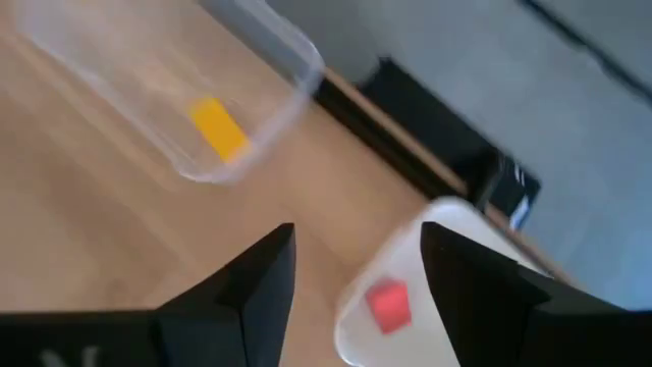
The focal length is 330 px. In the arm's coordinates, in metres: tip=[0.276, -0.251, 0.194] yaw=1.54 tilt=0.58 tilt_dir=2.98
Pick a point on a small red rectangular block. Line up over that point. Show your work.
Small red rectangular block: pixel (388, 301)
Where the gripper would land: (316, 251)
Offset right in the image ≈ 0.066 m
Offset up in the image ≈ -0.045 m
Image right, in the arm's axes = (cos(yaw), sin(yaw)) = (cos(1.54), sin(1.54)) = (0.031, 1.000)
Image up, in the arm's axes = (-sin(yaw), cos(yaw)) = (-1.000, 0.031)
Move = offset right · image right + offset up · image up = 0.066 · (0.031, 1.000) + (-0.045) · (-1.000, 0.031) = (0.047, 0.065) m
Target = tip + move = (0.276, -0.251) + (0.047, 0.065) = (0.323, -0.186) m
Distance to move = √(0.047² + 0.065²) = 0.080 m
Lined up already (within 0.02 m)? 0.080 ≥ 0.02, so no
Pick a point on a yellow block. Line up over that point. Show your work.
Yellow block: pixel (222, 133)
Where the gripper would land: (316, 251)
Offset right in the image ≈ -0.087 m
Offset up in the image ≈ 0.102 m
Image right, in the arm's axes = (cos(yaw), sin(yaw)) = (cos(1.54), sin(1.54)) = (0.031, 1.000)
Image up, in the arm's axes = (-sin(yaw), cos(yaw)) = (-1.000, 0.031)
Move = offset right · image right + offset up · image up = -0.087 · (0.031, 1.000) + 0.102 · (-1.000, 0.031) = (-0.105, -0.084) m
Target = tip + move = (0.276, -0.251) + (-0.105, -0.084) = (0.171, -0.335) m
Distance to move = √((-0.105)² + (-0.084)²) = 0.134 m
Lined up already (within 0.02 m)? 0.134 ≥ 0.02, so no
